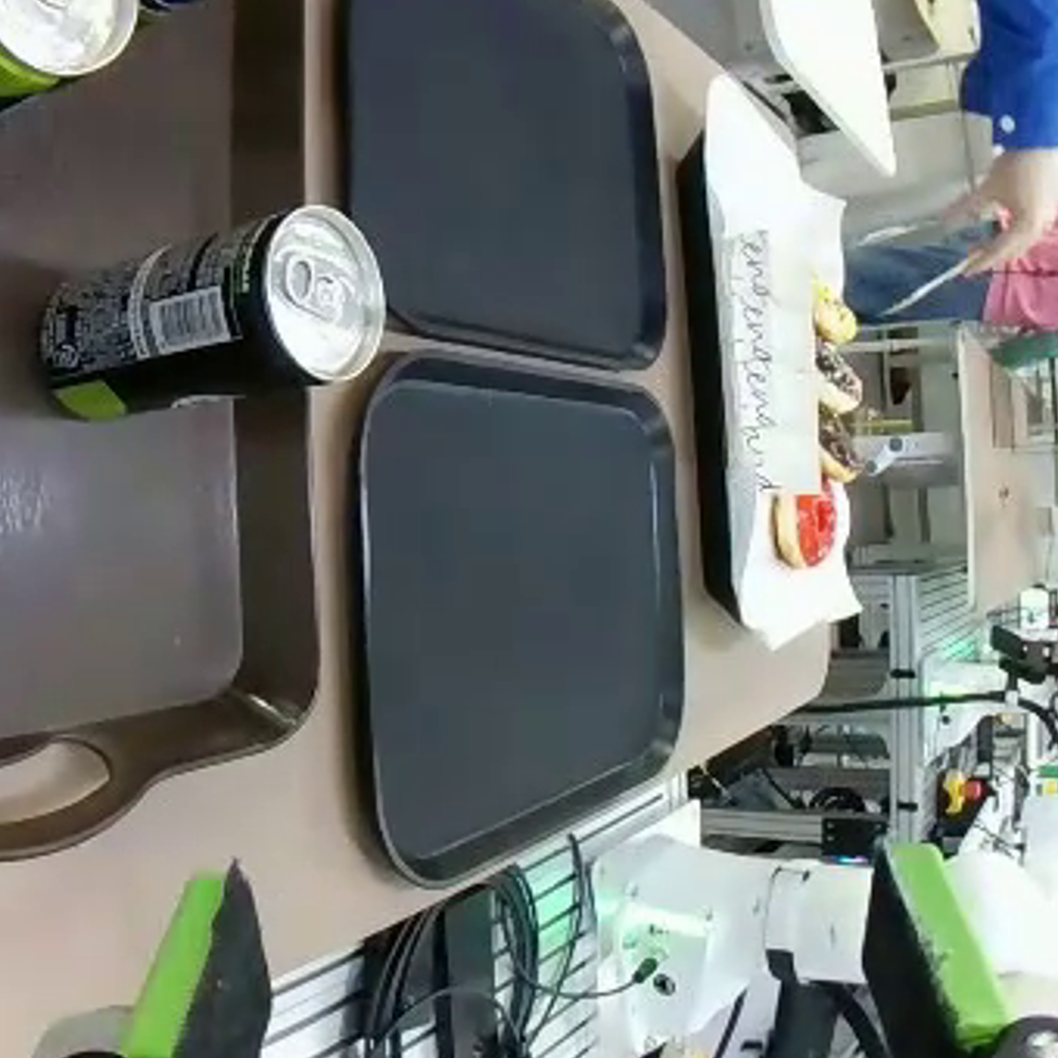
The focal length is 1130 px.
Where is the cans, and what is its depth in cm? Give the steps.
Position in the image: (210, 315)
Edge pixels: (199, 237), (222, 394)
Span in pixels = √((222 − 199)² + (394 − 237)²) = 159 px
True span ≈ 4.7 cm
Distance = focal length × true span ÷ span in pixels = 1130 × 4.7 ÷ 159 = 33.4 cm
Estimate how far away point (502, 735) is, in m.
0.602
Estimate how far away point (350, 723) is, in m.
0.497
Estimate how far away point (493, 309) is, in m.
0.609
